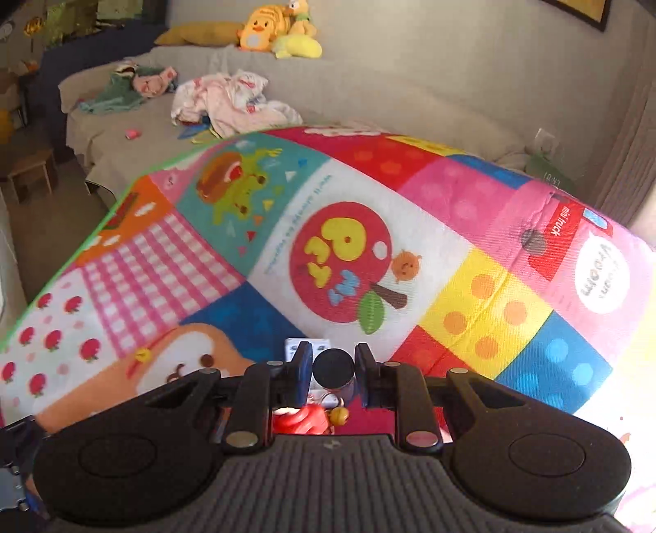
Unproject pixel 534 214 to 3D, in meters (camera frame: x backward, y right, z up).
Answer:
(-0.264, 0.210, 0.064)

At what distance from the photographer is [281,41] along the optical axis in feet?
3.032

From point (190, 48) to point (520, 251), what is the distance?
179.8cm

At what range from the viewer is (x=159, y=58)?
52.64 inches

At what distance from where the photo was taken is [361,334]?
33.0cm

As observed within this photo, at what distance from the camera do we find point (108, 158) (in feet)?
2.590

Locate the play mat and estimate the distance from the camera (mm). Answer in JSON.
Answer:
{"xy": [484, 287], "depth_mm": 269}

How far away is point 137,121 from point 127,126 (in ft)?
0.196

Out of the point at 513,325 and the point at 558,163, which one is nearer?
the point at 513,325

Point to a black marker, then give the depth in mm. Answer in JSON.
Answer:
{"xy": [333, 368], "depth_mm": 117}

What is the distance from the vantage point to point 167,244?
41.4cm

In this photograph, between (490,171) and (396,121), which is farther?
(396,121)

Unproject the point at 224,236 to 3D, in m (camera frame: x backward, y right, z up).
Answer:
(-0.417, -0.154, 0.056)

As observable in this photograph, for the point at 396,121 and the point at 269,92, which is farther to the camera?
the point at 269,92

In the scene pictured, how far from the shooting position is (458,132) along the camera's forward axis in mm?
819

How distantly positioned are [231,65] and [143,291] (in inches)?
48.46

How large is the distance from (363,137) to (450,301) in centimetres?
24.9

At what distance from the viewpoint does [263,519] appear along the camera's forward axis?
3.5 centimetres

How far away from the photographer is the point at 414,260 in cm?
30.1
